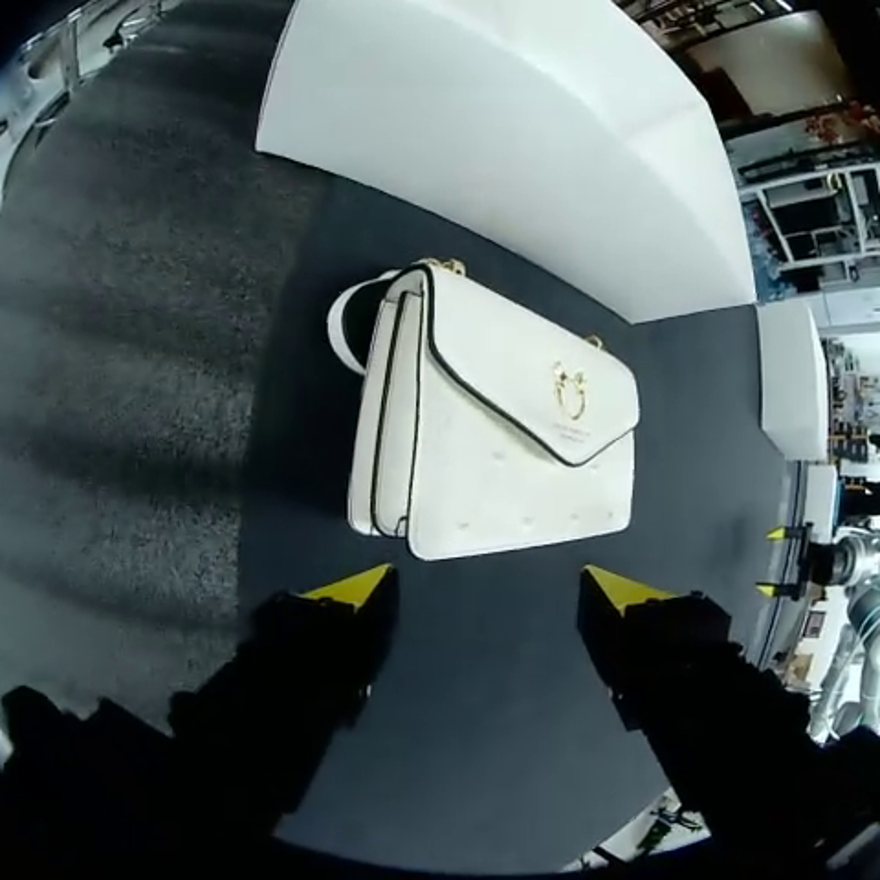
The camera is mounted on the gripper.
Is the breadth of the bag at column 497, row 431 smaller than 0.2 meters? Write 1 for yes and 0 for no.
1

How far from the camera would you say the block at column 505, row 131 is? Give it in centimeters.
Depth: 15.9 centimeters.

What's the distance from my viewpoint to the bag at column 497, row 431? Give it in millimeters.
187 millimeters from the camera.

